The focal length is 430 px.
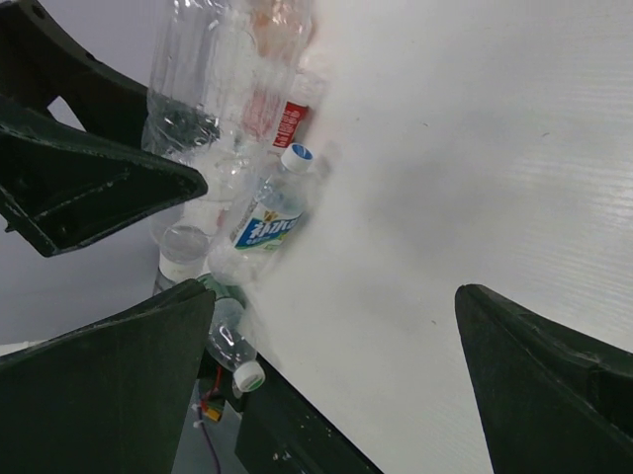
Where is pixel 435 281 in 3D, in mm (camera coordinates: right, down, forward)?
(98, 37, 346)

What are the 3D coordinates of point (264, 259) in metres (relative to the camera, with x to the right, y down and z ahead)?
(-0.063, 0.027, 0.534)

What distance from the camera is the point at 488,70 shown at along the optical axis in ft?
1.07

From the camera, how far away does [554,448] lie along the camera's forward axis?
80 millimetres

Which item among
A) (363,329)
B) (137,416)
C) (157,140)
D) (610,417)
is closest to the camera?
(610,417)

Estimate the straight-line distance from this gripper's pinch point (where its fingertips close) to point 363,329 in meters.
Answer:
0.27

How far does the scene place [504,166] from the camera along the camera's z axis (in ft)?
1.01

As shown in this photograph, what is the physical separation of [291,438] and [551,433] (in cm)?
44.3

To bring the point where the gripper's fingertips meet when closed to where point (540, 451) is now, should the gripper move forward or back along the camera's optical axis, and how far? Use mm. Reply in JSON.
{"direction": "back", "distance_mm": 63}

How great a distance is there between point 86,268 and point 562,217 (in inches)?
30.23

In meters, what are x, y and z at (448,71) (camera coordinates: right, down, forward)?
(0.112, -0.141, 0.355)

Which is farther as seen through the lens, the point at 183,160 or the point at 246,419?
the point at 246,419

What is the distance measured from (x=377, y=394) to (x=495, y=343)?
297mm

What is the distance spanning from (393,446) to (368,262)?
0.16 meters

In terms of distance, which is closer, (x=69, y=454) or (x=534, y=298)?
(x=69, y=454)

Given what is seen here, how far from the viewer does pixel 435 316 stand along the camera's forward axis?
0.34 meters

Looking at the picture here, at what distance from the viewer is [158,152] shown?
22.4 cm

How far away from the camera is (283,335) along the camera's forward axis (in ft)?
1.67

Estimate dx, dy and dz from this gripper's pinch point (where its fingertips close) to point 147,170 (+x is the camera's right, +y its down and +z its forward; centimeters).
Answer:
(-8.8, -5.0, 6.3)

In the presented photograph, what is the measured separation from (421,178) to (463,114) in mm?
63

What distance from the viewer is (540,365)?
86 mm

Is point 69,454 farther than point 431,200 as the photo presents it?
No

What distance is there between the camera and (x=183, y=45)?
189 millimetres

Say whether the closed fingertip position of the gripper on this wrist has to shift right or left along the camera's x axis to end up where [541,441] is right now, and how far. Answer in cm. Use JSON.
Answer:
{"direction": "right", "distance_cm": 4.1}

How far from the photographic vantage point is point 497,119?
1.030 ft

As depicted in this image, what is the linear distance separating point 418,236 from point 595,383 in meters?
0.30

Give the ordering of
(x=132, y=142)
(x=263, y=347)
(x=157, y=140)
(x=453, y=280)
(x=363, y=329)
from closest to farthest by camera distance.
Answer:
(x=157, y=140) < (x=132, y=142) < (x=453, y=280) < (x=363, y=329) < (x=263, y=347)
